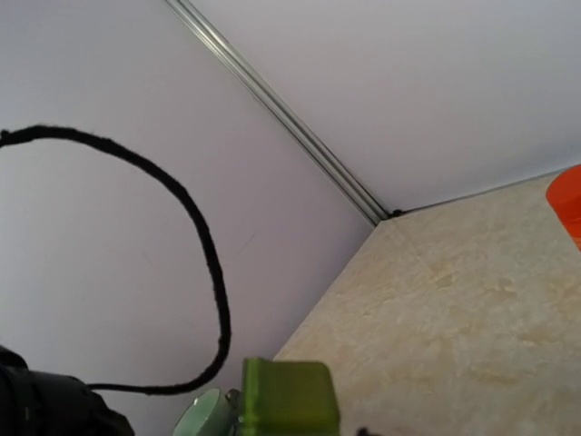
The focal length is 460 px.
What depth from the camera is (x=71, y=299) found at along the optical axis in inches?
29.91

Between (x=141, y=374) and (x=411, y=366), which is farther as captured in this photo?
(x=141, y=374)

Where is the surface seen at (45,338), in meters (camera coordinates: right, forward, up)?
(-0.414, 0.731, -0.207)

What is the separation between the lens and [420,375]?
1.619ft

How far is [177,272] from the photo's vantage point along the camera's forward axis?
84.4cm

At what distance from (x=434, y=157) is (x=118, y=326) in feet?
2.077

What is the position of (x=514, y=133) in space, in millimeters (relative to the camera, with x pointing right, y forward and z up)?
(335, 632, 123)

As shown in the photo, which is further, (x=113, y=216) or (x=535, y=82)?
(x=113, y=216)

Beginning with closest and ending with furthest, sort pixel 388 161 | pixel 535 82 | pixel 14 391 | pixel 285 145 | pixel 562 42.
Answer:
pixel 14 391
pixel 562 42
pixel 535 82
pixel 388 161
pixel 285 145

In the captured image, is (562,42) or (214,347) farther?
(214,347)

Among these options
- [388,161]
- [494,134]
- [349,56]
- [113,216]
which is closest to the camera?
[494,134]

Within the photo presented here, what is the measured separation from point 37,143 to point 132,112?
0.189 m

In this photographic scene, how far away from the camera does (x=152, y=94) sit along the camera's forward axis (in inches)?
34.53

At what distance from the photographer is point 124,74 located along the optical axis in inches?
33.85

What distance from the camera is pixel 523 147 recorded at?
0.639 meters

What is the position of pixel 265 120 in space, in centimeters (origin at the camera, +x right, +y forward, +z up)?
(-4.3, 96.9, 20.7)

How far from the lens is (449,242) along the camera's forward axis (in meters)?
0.681

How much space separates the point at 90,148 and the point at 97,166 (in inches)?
1.47

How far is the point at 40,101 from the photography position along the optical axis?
0.785 meters

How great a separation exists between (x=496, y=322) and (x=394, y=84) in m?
0.422

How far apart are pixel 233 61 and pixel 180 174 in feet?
0.885

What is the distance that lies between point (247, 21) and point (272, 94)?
0.550 ft

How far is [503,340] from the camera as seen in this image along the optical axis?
1.429ft
